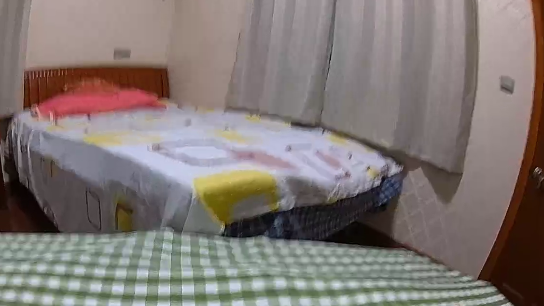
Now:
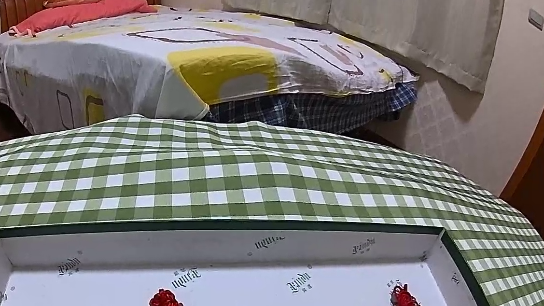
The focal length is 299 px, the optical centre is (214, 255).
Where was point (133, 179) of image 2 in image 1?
[178, 289]
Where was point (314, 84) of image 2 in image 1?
[307, 196]
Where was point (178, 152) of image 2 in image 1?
[208, 270]
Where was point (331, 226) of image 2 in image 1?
out of view
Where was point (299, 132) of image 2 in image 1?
[294, 246]
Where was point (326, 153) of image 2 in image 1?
[315, 264]
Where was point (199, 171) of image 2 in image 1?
[224, 286]
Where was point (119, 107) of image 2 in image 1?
[148, 218]
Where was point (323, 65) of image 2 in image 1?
[314, 177]
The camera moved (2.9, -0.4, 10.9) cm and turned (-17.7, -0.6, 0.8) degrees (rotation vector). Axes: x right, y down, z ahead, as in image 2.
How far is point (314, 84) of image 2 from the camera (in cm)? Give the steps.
Match in image 1: (307, 196)
Lens distortion: too large to triangulate
Estimated depth ≈ 53.7 cm
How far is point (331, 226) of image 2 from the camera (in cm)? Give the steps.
Match in image 1: out of view, so can't triangulate
Estimated depth ≈ 17.3 cm
